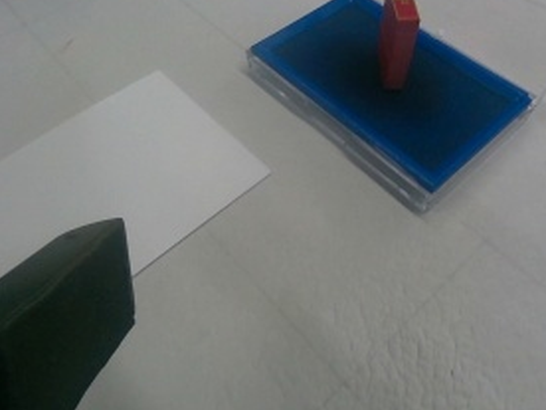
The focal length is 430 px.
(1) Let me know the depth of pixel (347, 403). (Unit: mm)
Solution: About 163 mm
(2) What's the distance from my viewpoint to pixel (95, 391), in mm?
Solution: About 174 mm
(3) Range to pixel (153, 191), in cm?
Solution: About 22.1 cm
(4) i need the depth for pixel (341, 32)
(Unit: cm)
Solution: About 25.0 cm
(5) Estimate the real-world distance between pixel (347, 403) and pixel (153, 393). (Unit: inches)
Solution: About 3.0 in
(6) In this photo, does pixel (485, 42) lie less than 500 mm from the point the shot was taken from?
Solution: Yes
